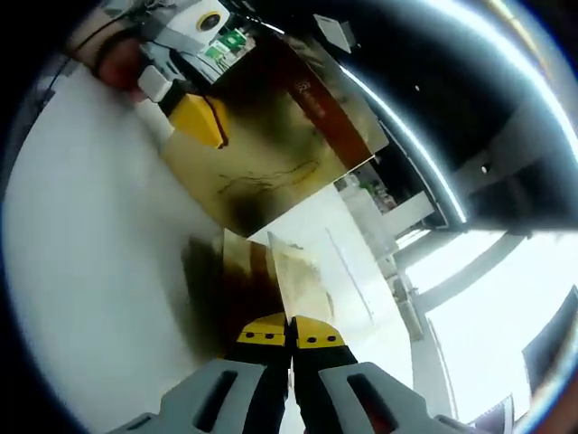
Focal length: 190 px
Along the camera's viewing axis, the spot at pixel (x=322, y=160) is 13.8 cm out.
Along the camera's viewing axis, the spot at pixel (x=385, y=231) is 113.1 cm out.
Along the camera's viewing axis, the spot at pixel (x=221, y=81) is 10.7 cm out.
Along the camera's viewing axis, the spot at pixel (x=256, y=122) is 12.4 cm out.
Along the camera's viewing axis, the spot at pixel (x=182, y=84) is 9.6 cm out.
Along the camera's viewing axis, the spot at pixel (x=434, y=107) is 214.0 cm out.
